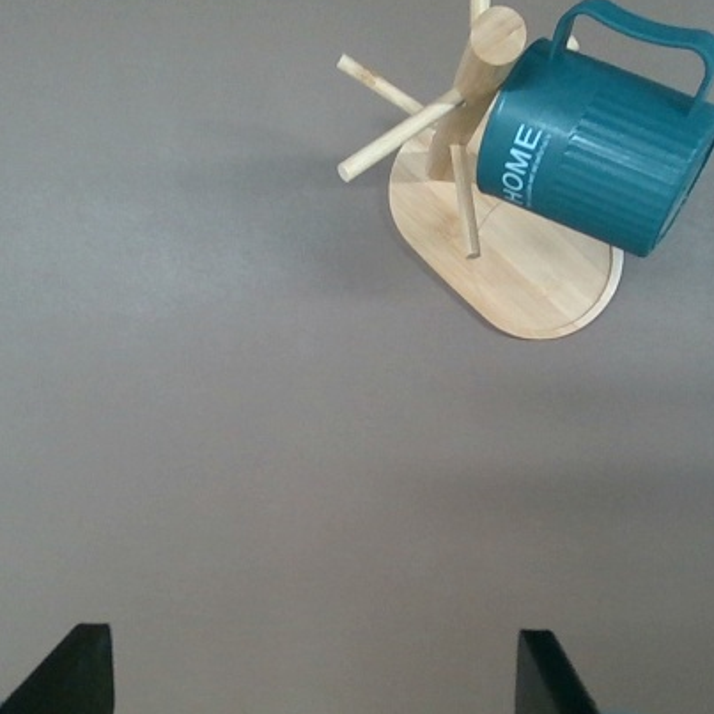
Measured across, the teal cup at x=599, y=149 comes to 10.1 cm.
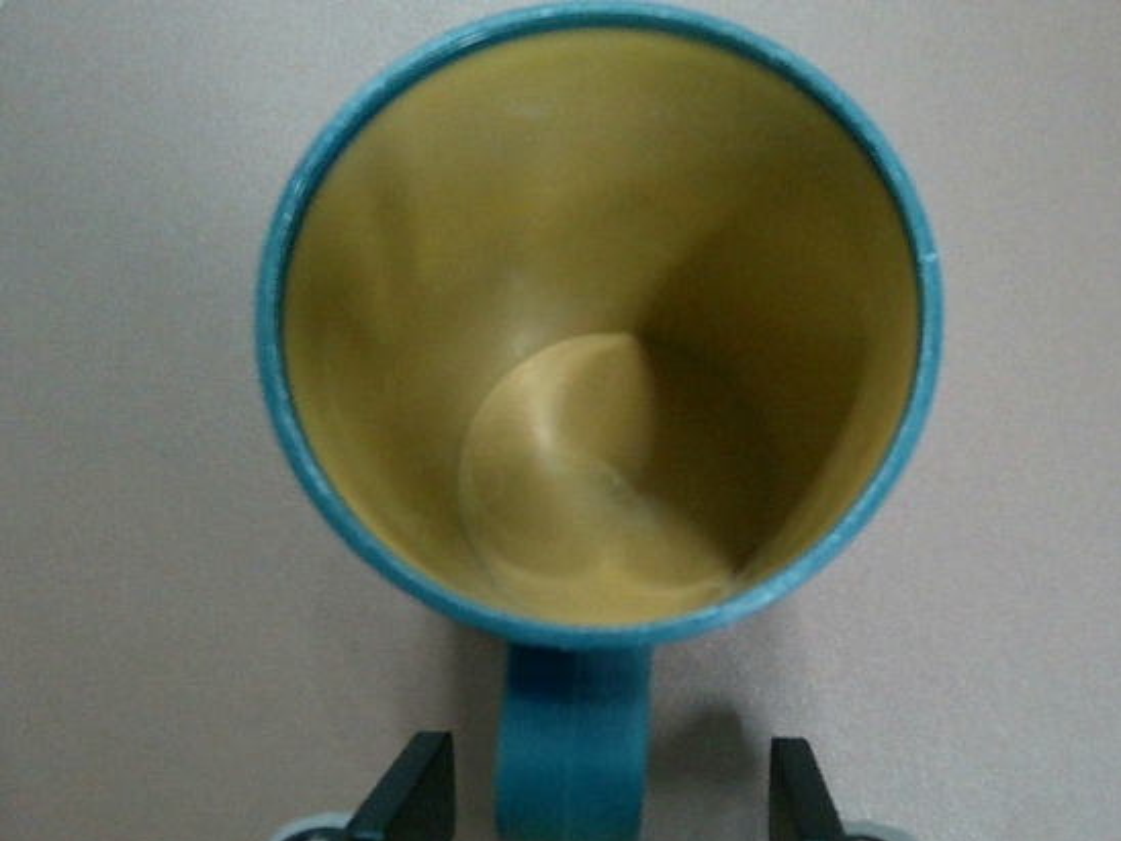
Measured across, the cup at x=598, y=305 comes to 7.6 cm.
